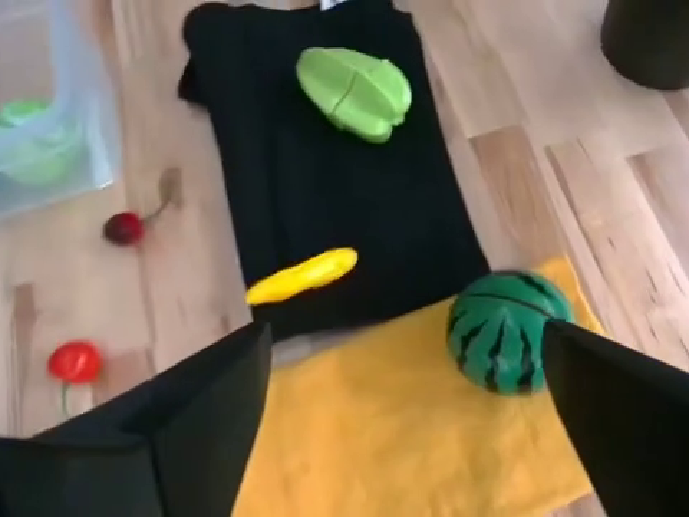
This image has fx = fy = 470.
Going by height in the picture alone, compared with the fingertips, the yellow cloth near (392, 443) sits lower.
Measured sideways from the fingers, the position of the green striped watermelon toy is 0.050 m to the right.
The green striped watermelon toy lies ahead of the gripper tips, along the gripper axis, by 0.091 m.
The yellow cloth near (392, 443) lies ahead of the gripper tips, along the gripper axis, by 0.095 m.
